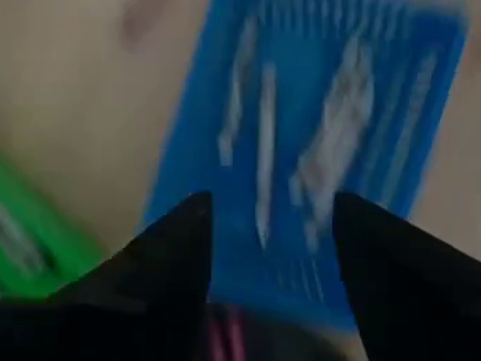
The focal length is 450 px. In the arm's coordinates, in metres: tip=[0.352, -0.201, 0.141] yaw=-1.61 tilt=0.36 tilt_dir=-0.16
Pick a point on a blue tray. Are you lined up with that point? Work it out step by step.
Blue tray: at (310, 3)
Going straight down, the gripper lands at: (245, 173)
Error right in the image ≈ 0.035 m
Error up in the image ≈ 0.089 m
Image right, in the arm's axes = (cos(yaw), sin(yaw)) = (cos(-1.61), sin(-1.61)) = (-0.039, -0.999)
Image up, in the arm's axes = (-sin(yaw), cos(yaw)) = (0.999, -0.039)
Move = error right × image right + error up × image up = 0.035 × (-0.039, -0.999) + 0.089 × (0.999, -0.039) = (0.088, -0.038) m
Goal = tip + move = (0.352, -0.201) + (0.088, -0.038) = (0.440, -0.239) m
Length of the move = √(0.088² + (-0.038)²) = 0.096 m
Lined up (within 0.02 m)? 0.096 ≥ 0.02, so no
